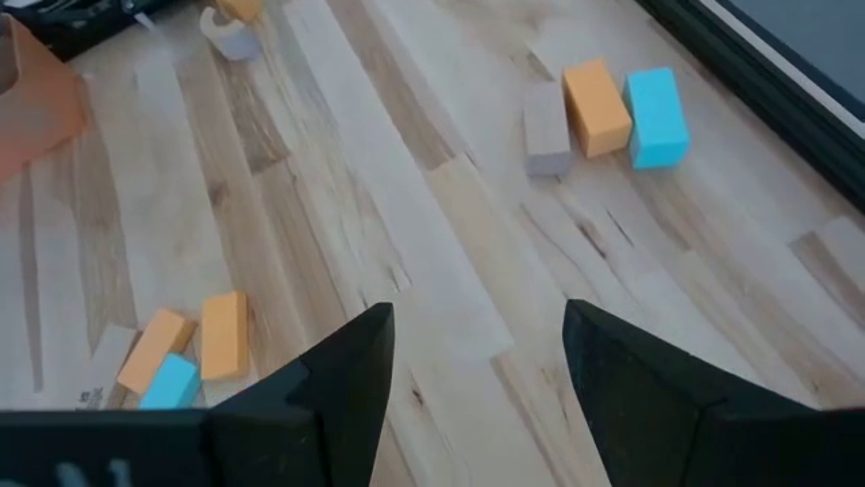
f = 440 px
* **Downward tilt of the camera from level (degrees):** 65
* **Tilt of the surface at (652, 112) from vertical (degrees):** 89
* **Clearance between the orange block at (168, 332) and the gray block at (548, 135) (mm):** 277
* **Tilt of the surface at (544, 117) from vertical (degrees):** 87
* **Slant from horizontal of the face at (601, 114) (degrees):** 0
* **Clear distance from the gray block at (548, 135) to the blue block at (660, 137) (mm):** 38
